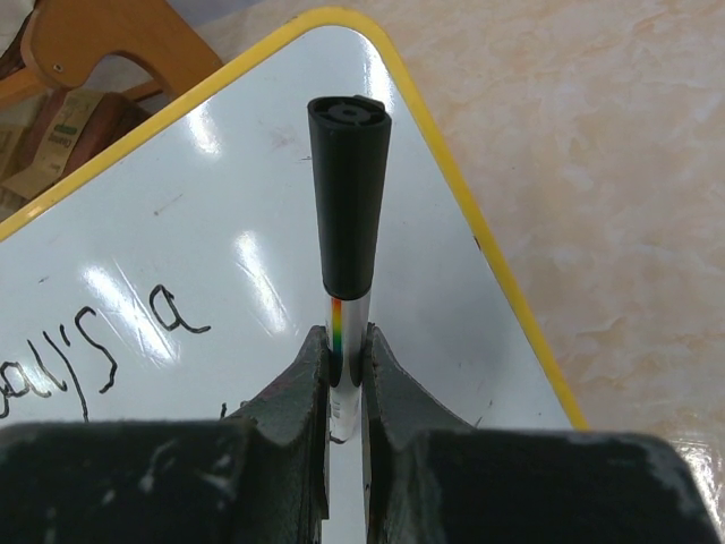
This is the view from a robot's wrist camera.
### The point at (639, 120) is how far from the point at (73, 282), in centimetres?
34.5 cm

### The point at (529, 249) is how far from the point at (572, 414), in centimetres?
13.6 cm

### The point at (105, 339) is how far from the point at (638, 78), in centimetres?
36.4 cm

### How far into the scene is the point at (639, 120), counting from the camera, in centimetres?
29.5 cm

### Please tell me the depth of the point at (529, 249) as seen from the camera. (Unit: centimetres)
29.6 cm

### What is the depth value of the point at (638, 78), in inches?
12.0 in

